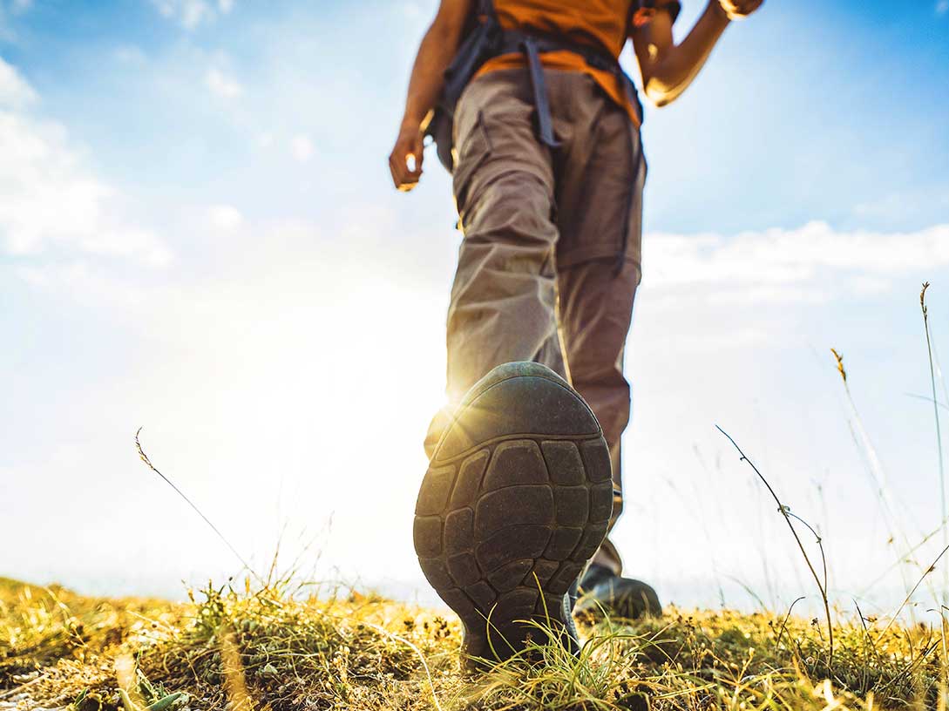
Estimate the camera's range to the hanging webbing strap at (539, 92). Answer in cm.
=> The camera is 139.7 centimeters from the hanging webbing strap at (539, 92).
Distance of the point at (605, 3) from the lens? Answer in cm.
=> Roughly 156.0 centimeters from the viewpoint.
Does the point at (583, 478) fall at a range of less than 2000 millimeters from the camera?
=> yes
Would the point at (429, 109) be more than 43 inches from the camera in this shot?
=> yes
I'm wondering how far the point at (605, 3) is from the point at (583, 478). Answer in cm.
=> I'd say 110.4 centimeters.
